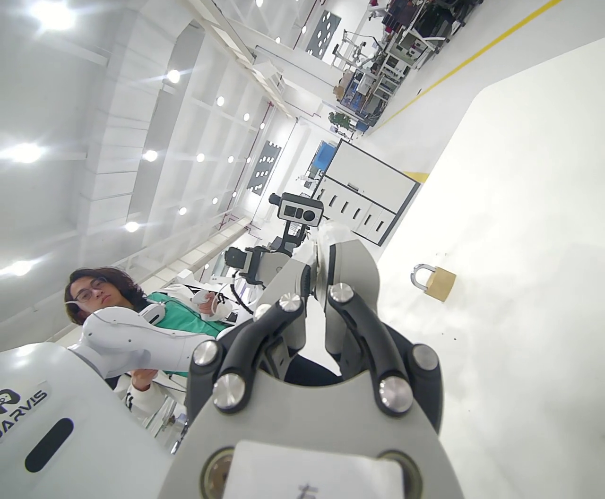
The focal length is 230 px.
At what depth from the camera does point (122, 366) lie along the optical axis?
46.8 cm

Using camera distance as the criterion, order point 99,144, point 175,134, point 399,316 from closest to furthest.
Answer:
point 399,316, point 99,144, point 175,134

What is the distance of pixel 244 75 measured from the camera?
4.95 m

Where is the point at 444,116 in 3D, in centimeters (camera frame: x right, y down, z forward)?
(143.6, -127.1, 231.8)

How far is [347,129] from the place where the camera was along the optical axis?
5.87 meters

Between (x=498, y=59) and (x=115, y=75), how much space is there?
4.27m

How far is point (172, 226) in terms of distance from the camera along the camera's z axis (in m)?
5.14

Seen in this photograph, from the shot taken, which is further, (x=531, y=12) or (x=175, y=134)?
(x=175, y=134)

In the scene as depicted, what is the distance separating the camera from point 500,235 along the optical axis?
28.6 cm

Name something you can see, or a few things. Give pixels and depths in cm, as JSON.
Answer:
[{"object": "lock", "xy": [435, 282], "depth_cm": 33.1}]

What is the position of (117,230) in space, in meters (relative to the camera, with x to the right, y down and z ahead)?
(-3.492, -0.123, 3.950)

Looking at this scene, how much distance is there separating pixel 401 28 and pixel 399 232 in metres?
4.87

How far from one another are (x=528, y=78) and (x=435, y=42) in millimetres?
4742

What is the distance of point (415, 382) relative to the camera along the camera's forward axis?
64 millimetres

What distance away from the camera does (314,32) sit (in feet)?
17.96

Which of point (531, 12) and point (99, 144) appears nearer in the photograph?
point (531, 12)

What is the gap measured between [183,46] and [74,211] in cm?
309.9

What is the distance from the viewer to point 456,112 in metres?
2.07
